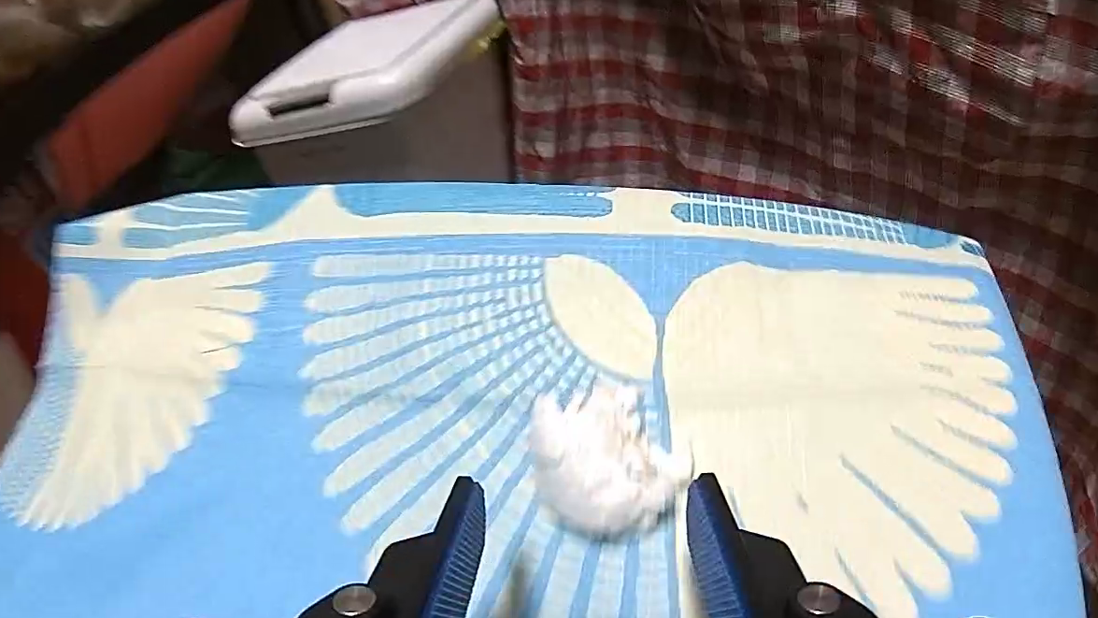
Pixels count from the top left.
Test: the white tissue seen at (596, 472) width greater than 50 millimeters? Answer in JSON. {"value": false}
